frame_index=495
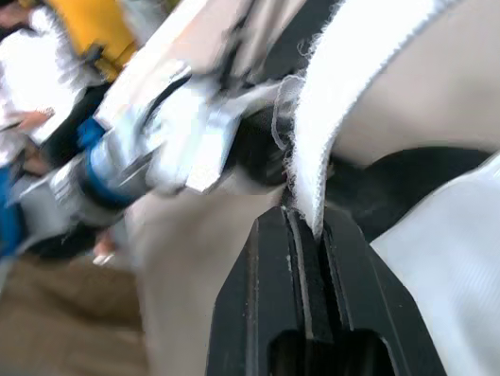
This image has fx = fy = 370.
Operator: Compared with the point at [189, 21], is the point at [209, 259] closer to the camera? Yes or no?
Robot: Yes.
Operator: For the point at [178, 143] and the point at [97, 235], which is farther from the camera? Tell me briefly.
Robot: The point at [97, 235] is farther.
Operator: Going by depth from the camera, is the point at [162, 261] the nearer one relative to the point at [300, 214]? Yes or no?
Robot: No.
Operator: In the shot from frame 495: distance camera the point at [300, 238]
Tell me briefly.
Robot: About 7.3 centimeters from the camera.
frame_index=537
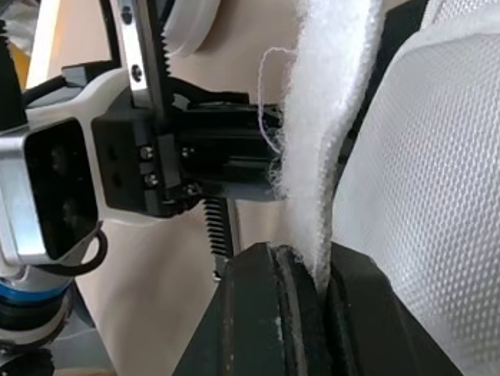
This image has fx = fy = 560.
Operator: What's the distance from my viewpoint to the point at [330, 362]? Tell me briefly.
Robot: I'd estimate 6.4 centimeters.
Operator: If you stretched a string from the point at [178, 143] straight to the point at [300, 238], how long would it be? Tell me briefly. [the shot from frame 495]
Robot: Around 11.2 centimeters, point to point.
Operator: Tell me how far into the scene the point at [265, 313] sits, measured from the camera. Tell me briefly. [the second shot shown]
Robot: The camera is 6.7 centimeters from the point at [265, 313].
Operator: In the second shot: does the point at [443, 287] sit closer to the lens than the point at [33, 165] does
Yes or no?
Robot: Yes.
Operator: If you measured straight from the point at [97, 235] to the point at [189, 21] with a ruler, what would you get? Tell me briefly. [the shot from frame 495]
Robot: Best guess: 41.4 centimeters.
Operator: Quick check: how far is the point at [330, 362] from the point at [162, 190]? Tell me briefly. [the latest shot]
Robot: Estimated: 14.6 centimeters.
